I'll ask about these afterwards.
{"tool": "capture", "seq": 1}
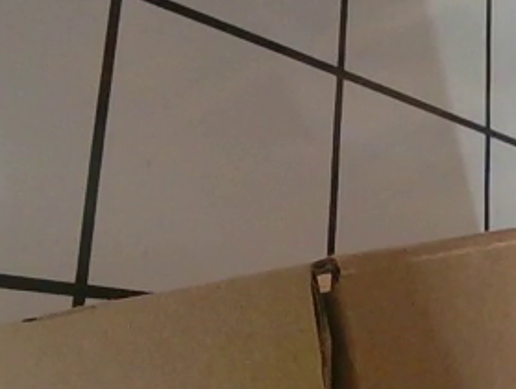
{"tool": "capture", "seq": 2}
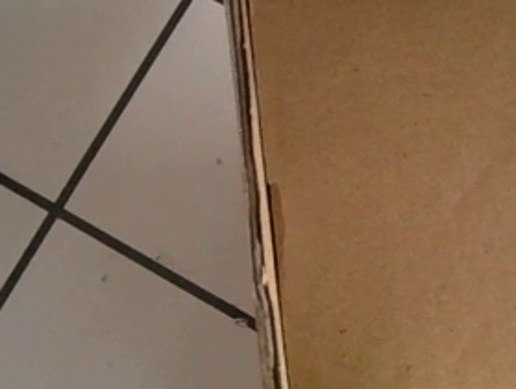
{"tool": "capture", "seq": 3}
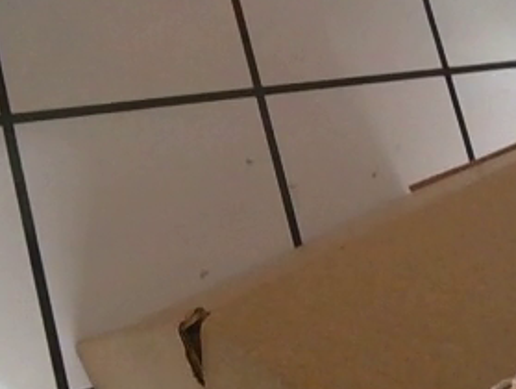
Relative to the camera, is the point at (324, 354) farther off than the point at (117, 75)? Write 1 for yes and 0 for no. 0
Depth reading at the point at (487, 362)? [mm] Depth: 90 mm.
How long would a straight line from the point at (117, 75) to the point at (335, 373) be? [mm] They're about 212 mm apart.
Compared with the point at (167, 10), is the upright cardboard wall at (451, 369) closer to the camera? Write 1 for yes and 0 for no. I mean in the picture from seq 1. 1
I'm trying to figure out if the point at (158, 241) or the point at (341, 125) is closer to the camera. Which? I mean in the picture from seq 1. the point at (158, 241)
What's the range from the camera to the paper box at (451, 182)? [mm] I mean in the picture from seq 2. About 102 mm from the camera.
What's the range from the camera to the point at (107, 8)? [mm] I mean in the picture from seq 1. Looks like 241 mm.
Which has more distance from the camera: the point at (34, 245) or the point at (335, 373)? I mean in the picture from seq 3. Looks like the point at (34, 245).
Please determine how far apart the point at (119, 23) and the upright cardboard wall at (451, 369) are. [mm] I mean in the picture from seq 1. It's about 184 mm.
